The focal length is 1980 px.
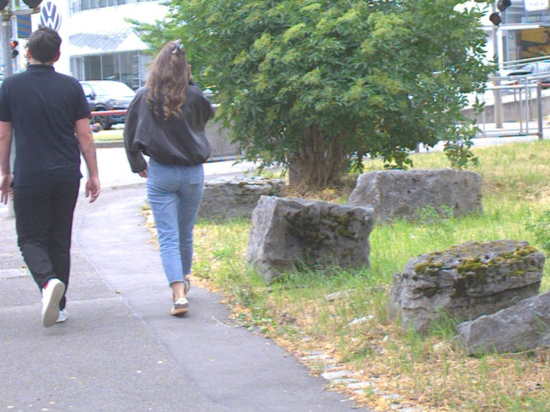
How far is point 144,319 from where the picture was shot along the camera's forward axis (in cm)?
1180

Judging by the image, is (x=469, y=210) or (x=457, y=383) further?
(x=469, y=210)

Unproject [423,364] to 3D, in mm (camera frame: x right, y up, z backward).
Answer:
(727, -774, -9771)

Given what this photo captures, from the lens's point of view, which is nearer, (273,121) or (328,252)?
(328,252)

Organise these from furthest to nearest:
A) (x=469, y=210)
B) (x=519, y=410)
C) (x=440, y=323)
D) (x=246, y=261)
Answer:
(x=469, y=210) > (x=246, y=261) > (x=440, y=323) > (x=519, y=410)

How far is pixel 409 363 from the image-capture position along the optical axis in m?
9.83

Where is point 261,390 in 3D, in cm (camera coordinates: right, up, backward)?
(-7, -88, -951)

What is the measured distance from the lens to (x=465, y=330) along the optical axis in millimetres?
10003

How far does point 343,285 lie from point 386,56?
7.20 metres

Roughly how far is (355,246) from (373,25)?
7.15m

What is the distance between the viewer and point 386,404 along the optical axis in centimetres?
889

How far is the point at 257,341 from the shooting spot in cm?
1089

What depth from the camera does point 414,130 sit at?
2025cm

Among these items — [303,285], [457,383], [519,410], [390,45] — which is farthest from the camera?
[390,45]

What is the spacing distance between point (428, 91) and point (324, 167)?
1.46 m

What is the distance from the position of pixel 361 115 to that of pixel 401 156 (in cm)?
131

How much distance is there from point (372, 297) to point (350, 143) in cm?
855

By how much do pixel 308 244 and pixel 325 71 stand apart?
7382 millimetres

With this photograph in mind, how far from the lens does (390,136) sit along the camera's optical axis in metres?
19.3

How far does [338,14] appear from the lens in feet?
63.9

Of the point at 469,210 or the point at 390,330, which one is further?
the point at 469,210

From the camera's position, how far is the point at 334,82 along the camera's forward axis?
18982mm

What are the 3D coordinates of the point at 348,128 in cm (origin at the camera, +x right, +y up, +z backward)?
(73, 77, -1971)
